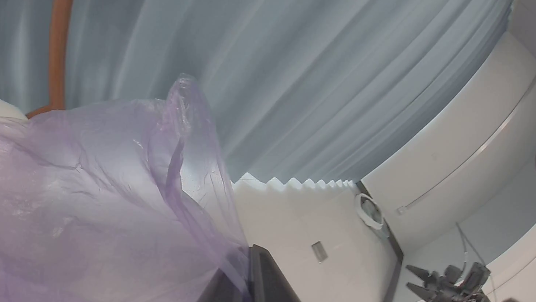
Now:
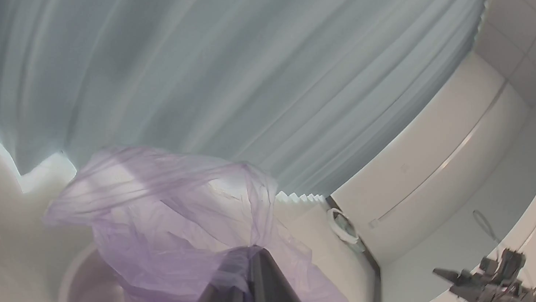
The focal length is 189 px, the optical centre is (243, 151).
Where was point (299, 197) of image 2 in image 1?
[327, 183]
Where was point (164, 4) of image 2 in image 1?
[196, 70]
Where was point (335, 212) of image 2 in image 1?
[363, 198]
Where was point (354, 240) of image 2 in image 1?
[379, 226]
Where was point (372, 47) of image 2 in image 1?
[384, 57]
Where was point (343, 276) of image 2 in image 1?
[362, 259]
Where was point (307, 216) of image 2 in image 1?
[334, 201]
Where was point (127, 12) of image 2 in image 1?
[168, 72]
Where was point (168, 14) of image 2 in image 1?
[200, 78]
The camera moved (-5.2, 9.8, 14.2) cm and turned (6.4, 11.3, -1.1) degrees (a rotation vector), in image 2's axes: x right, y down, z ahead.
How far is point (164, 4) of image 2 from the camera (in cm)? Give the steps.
Match in image 1: (196, 70)
Lens distortion: too large to triangulate
Estimated depth ≈ 24.4 cm
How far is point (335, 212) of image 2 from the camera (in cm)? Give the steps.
Match in image 1: (363, 198)
Lens distortion: too large to triangulate
Estimated depth ≈ 187.3 cm
